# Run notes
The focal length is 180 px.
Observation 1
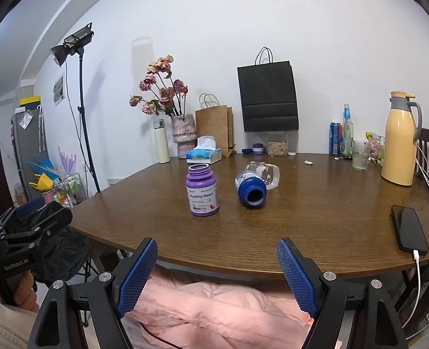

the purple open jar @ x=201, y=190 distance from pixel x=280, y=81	25.4 inches
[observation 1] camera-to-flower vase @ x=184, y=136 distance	37.9 inches
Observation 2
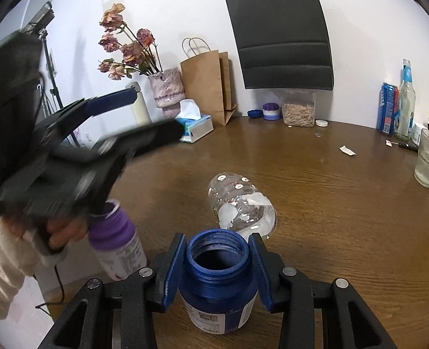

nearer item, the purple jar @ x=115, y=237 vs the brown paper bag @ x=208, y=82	The purple jar
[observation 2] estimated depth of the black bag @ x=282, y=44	14.0 inches
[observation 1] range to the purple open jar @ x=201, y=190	14.2 inches
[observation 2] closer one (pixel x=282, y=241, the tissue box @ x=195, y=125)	Pixel x=282, y=241
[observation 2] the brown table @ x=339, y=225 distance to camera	8.0 inches
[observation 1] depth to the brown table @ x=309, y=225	11.6 inches
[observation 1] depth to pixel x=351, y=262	7.2 inches
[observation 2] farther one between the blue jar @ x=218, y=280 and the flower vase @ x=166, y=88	The flower vase
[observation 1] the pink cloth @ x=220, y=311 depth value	7.8 inches
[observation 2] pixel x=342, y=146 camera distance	14.1 inches
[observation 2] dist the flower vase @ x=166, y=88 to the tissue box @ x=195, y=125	10.1 inches
